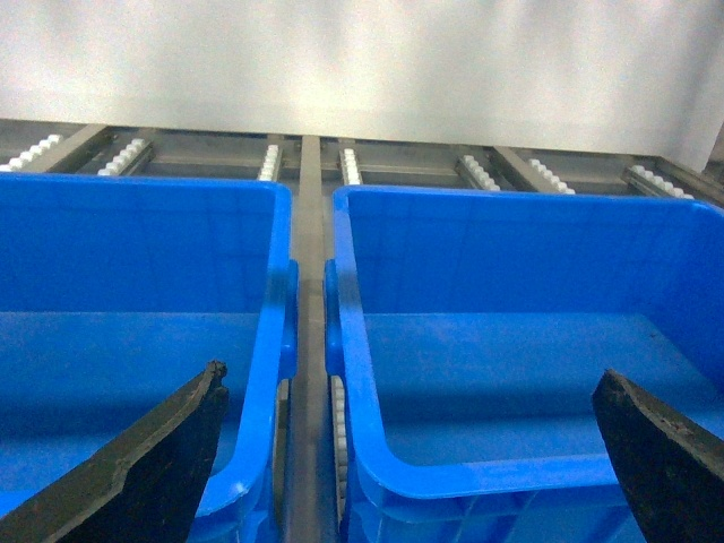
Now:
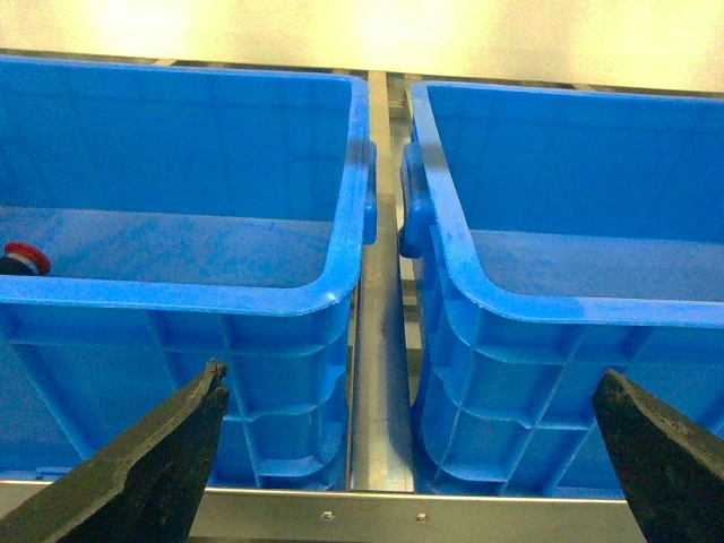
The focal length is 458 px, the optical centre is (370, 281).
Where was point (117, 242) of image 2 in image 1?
[35, 348]
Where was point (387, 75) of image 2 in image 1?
[321, 139]
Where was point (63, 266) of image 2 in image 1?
out of view
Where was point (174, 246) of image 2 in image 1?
[99, 349]
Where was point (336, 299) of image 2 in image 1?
[244, 489]
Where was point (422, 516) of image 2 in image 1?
out of view
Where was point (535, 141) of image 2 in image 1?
[452, 235]
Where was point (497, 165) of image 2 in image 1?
[419, 257]
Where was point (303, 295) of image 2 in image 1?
[212, 489]
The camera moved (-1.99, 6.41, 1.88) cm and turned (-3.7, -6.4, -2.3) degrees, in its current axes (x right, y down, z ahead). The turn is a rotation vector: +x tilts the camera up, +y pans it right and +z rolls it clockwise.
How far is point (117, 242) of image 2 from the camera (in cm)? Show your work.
In image 1: (35, 348)
Lens distortion: small
With the camera's turn undone = (35, 348) rotated by (3.7, 6.4, 2.3) degrees = (108, 303)
Disparity in y = 303 - 242 = 61 px
Pixels from centre = 303 - 281 = 22 px
Depth = (focal length * move down - pixels from centre * move ahead) / disparity = (458 * 6.41 - 22 * 1.88) / 61 = (2935.78 - 41.36) / 61 = 2894.42 / 61 = 47.4 cm
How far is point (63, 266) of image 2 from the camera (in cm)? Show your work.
In image 1: out of view, so can't triangulate
Estimated depth: about 43.6 cm
